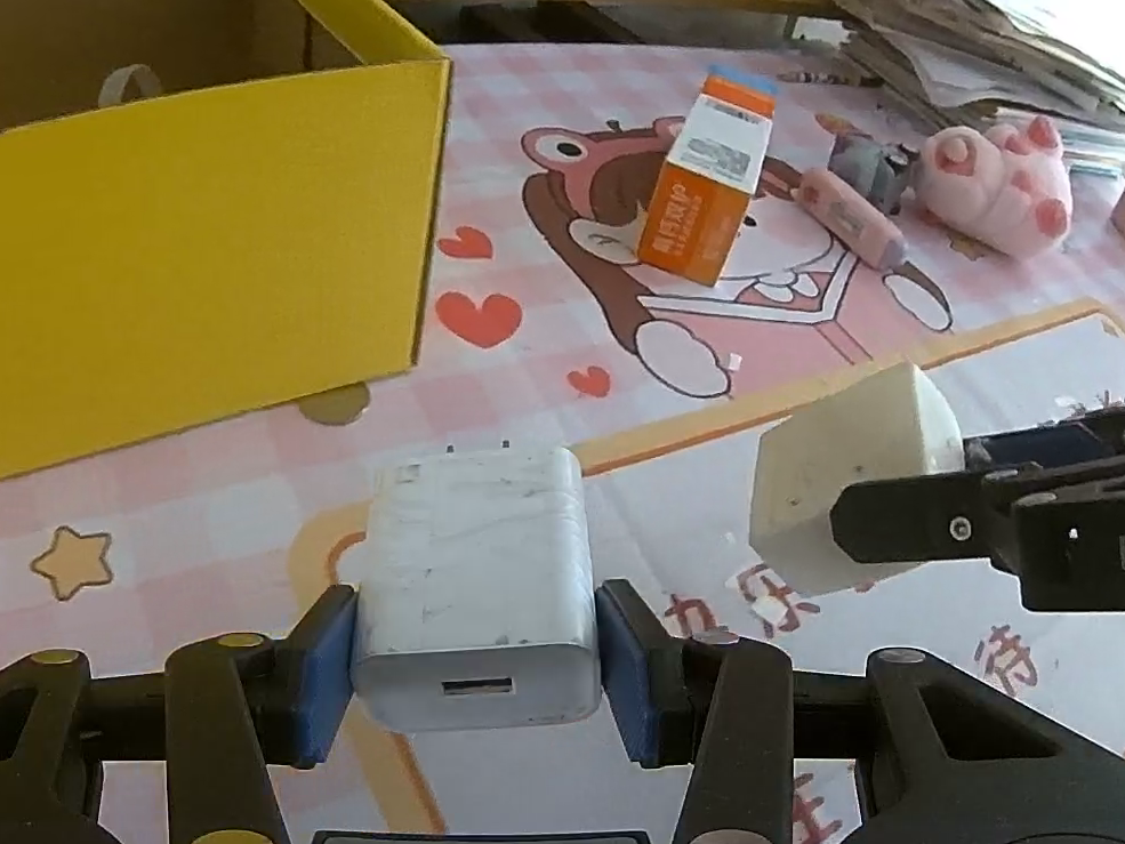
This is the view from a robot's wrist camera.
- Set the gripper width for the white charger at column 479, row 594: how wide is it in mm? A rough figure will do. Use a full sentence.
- The white charger at column 479, row 594 is roughly 38 millimeters across.
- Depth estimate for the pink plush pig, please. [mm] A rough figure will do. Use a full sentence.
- In this image, the depth of the pink plush pig is roughly 418 millimeters.
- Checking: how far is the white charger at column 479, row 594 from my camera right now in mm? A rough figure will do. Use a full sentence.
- Looking through the camera, the white charger at column 479, row 594 is about 135 millimeters away.
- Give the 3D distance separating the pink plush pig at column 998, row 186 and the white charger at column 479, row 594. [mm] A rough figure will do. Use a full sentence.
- Taking depth into account, the pink plush pig at column 998, row 186 and the white charger at column 479, row 594 are 438 millimeters apart.
